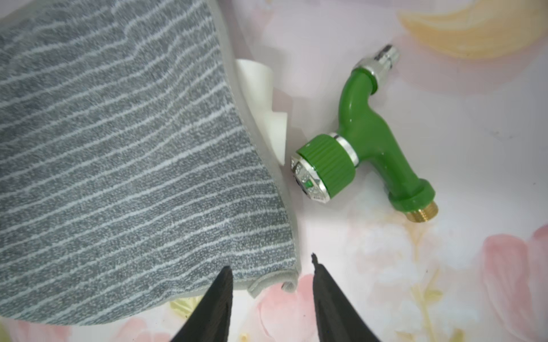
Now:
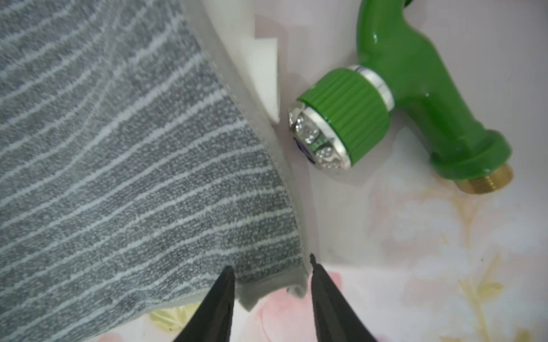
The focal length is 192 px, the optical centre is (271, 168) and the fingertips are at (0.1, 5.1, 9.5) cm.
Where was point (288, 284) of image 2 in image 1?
[284, 280]
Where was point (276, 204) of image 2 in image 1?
[278, 220]
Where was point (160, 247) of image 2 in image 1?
[188, 247]
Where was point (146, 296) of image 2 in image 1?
[174, 286]
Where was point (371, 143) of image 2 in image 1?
[343, 185]
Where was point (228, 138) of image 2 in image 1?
[250, 173]
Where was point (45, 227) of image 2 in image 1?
[98, 226]
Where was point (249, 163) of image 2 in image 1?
[262, 190]
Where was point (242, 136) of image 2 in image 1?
[260, 173]
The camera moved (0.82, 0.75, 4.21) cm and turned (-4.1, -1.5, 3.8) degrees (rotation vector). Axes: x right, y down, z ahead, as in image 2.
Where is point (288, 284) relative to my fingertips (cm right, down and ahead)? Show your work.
In image 1: (284, 280)
Lens distortion: small
With the camera's turn undone = (284, 280) rotated by (4.1, 1.5, -3.8) degrees = (295, 261)
Disparity in y = 261 - 284 = -23 px
Pixels from centre = 261 - 168 = 93 px
Depth = (focal length · move down - pixels from centre · move ahead) / disparity = (192 · 0.75 - 93 · 4.21) / (-23) = (144 - 391.53) / (-23) = -247.53 / (-23) = 10.8 cm
Right of the camera ≈ 1.0 cm
Down from the camera ≈ 6.1 cm
From the fingertips = (right, down, depth) - fingertips = (1.0, 6.1, 10.8) - (0.1, 5.1, 9.5) = (0.9, 1.0, 1.3) cm
If I closed now, would that point be between the fingertips? maybe
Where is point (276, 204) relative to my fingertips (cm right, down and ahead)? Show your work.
In image 1: (278, 220)
Lens distortion: small
With the camera's turn undone = (278, 220) rotated by (4.1, 1.5, -3.8) degrees = (286, 205)
Disparity in x = 286 - 276 = 10 px
Pixels from centre = 286 - 271 = 15 px
Depth = (focal length · move right - pixels from centre · move ahead) / disparity = (192 · 0.82 - 15 · 4.21) / 10 = (157.44 - 63.15) / 10 = 94.29 / 10 = 9.4 cm
Right of the camera = (x - centre x) · depth / focal length = (276 - 271) · 9.4 / 192 = 0.2 cm
Down from the camera = (y - centre y) · depth / focal length = (204 - 168) · 9.4 / 192 = 1.8 cm
From the fingertips = (right, down, depth) - fingertips = (0.2, 1.8, 9.4) - (0.1, 5.1, 9.5) = (0.1, -3.3, -0.1) cm
If I closed now, would that point be between the fingertips? no
